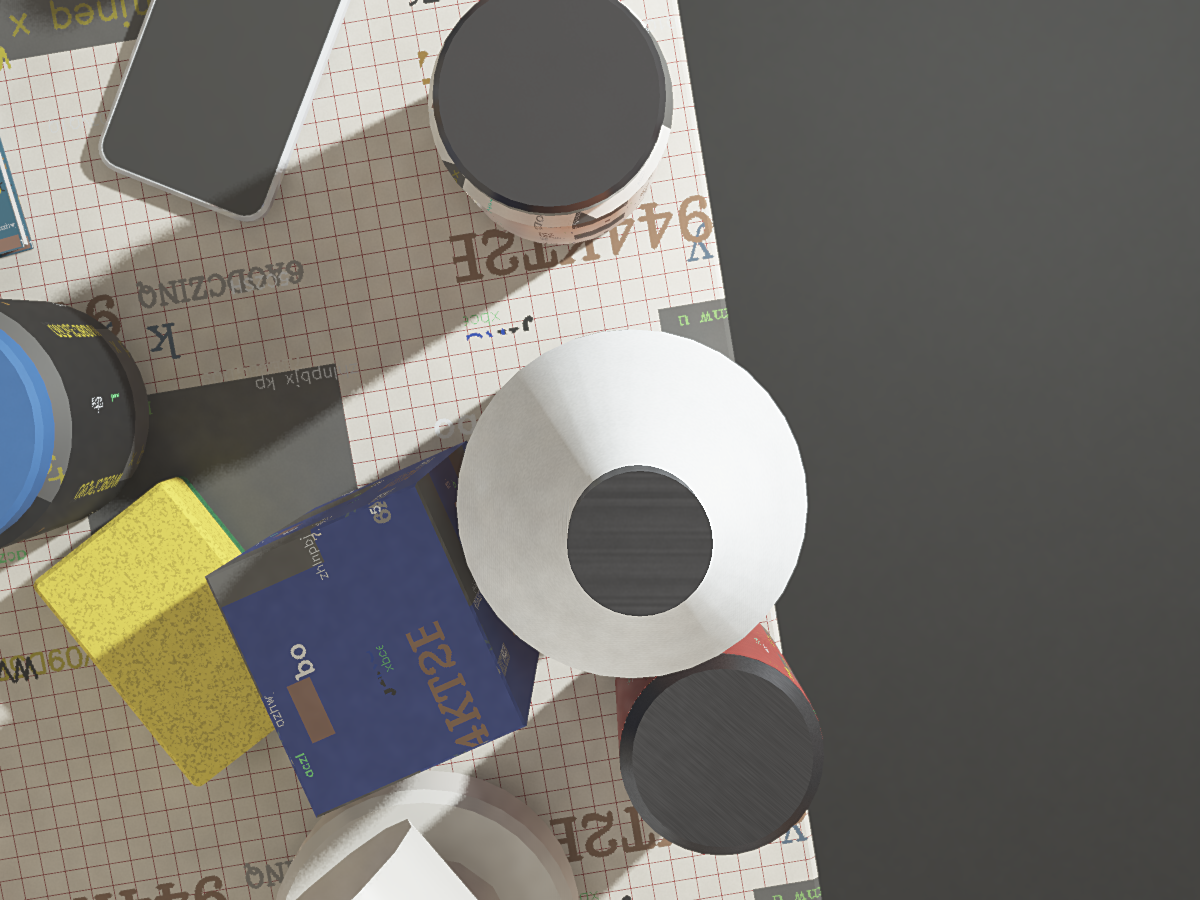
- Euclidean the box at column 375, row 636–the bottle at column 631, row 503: 15cm
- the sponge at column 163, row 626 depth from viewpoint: 63cm
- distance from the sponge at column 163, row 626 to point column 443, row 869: 15cm
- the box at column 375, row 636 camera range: 47cm
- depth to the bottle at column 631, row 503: 35cm
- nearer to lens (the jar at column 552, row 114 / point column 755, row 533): point column 755, row 533
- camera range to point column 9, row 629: 66cm
